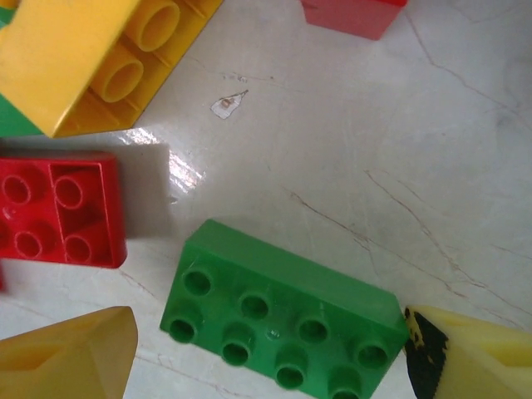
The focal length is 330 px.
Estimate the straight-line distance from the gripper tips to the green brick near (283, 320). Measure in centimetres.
Estimated at 0.7 centimetres.
